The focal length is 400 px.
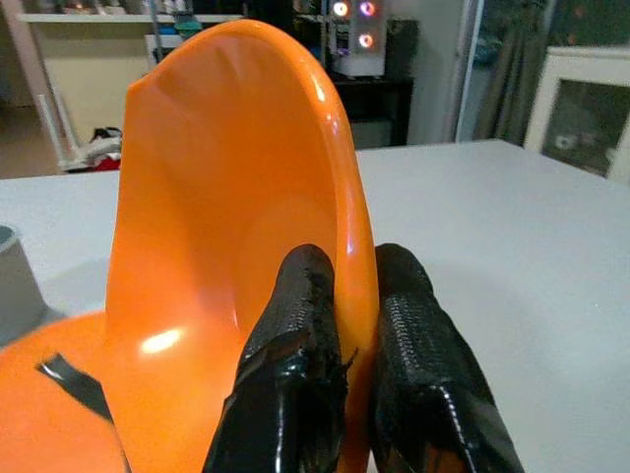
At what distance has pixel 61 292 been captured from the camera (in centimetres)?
37.8

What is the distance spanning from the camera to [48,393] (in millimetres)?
233

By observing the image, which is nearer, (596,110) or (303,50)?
(303,50)

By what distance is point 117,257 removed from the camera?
21.7 cm

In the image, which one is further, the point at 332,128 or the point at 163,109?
the point at 163,109

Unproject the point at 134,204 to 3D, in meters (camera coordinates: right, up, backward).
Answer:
(-0.094, 0.015, -0.211)

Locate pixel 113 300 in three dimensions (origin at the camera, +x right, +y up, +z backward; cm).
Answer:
(-10.8, -3.6, -21.9)

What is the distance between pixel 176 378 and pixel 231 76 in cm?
14.9

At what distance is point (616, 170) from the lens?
0.938 meters

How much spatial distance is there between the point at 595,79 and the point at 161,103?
1.165 metres

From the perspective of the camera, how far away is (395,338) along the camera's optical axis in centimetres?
6.2

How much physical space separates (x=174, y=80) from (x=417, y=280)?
133 millimetres

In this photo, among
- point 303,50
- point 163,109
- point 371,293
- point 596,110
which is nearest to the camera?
point 371,293

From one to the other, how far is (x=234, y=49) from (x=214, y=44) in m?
0.011

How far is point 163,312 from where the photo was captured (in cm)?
21.9

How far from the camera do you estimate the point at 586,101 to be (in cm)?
106.2

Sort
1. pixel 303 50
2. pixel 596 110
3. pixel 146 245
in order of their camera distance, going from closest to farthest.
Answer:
pixel 303 50, pixel 146 245, pixel 596 110

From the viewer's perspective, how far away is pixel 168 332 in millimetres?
218

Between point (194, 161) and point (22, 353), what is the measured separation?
0.195 m

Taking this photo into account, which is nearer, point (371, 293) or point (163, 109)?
point (371, 293)

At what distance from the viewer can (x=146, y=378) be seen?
0.204m

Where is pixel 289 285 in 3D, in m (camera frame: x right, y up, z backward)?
(-0.004, -0.009, -0.073)

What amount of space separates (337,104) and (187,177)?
13.5cm
